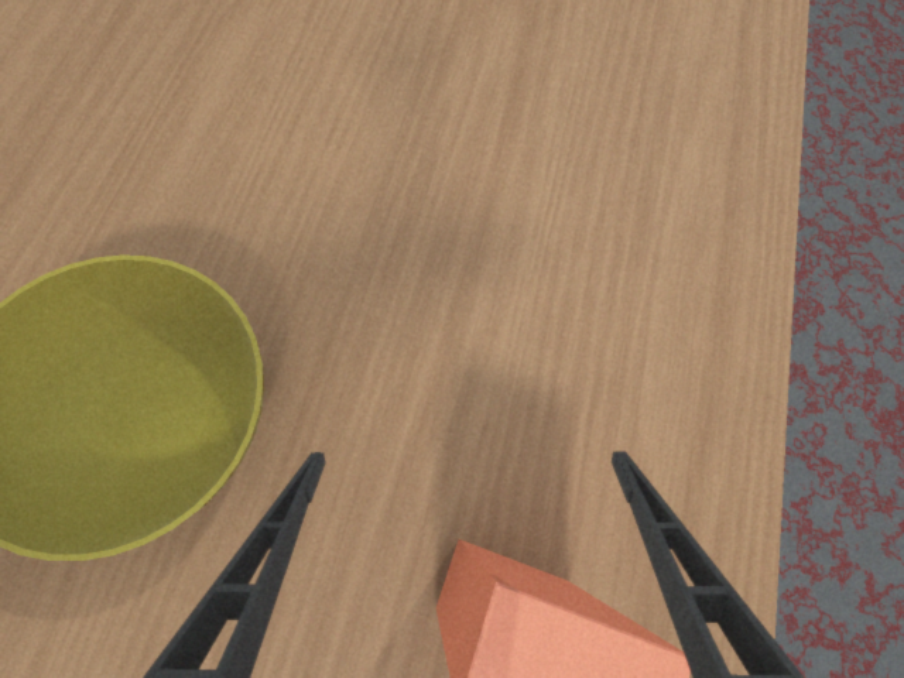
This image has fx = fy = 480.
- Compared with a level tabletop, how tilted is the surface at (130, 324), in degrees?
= 45
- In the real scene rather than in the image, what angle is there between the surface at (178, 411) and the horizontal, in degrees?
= 0
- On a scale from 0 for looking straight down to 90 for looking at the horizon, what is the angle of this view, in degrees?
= 18
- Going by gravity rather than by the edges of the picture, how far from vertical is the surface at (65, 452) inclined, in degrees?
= 52
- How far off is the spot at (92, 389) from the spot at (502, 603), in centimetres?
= 28.9
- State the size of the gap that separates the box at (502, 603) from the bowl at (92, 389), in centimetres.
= 12.9
